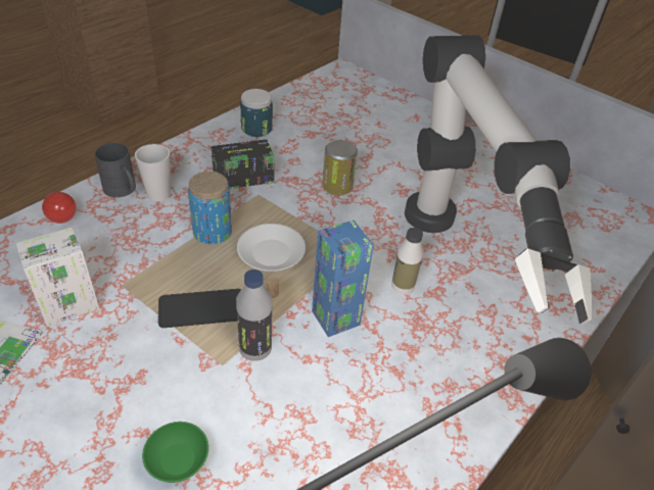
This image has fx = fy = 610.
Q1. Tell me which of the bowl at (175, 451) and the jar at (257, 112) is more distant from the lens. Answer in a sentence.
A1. When the bowl at (175, 451) and the jar at (257, 112) are compared by camera distance, the farther is the jar.

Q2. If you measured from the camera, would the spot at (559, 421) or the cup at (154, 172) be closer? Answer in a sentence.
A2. From the camera's viewpoint, the closer of the spot at (559, 421) and the cup at (154, 172) is the cup at (154, 172).

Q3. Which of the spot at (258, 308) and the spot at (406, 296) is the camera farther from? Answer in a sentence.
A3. Ranking the spot at (258, 308) and the spot at (406, 296) by depth, the farther comes out as the spot at (406, 296).

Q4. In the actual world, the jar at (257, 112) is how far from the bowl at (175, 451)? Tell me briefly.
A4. Straight-line distance, the jar at (257, 112) to the bowl at (175, 451): 862mm.

